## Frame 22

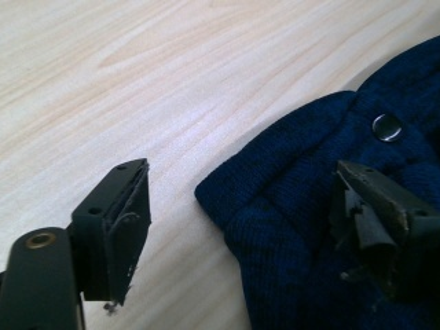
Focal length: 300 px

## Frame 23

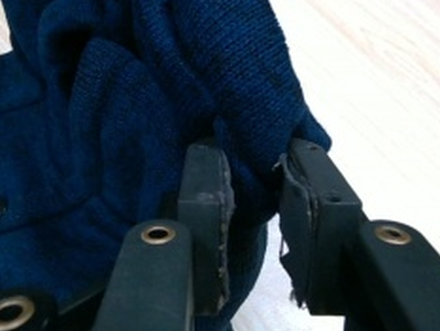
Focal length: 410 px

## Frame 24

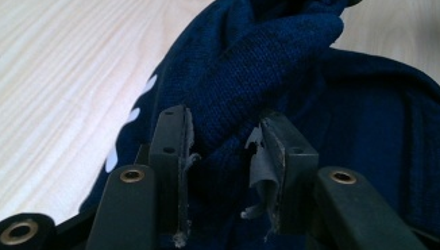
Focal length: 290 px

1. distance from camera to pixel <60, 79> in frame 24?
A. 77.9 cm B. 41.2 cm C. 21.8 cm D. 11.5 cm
C
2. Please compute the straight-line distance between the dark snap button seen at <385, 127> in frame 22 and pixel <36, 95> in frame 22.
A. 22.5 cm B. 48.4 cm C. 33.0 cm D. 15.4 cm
D
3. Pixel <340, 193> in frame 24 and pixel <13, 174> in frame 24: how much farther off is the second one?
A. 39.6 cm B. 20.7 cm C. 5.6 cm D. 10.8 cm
D
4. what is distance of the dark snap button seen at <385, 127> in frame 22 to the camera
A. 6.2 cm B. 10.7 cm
B
